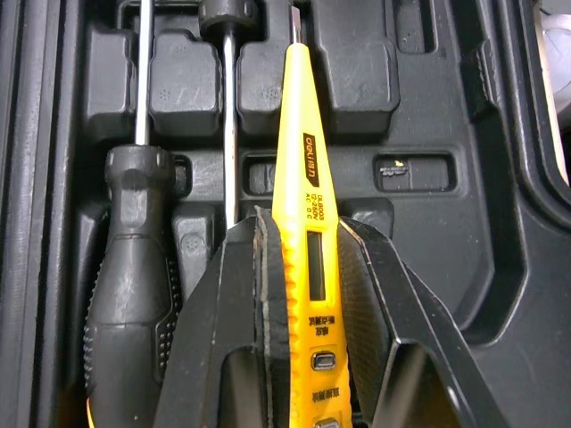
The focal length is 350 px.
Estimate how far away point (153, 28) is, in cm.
11.4
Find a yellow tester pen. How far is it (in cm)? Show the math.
Pixel: (302, 178)
Endpoints: (273, 221), (338, 216)
Size in pixels = √((338 − 273)² + (221 − 216)²) = 65 px
Physical size ≈ 1.8 cm
Depth = focal length × physical size / size in pixels = 350 × 1.8 / 65 = 9.7 cm
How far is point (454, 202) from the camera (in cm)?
11.7
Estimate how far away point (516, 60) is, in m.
0.11
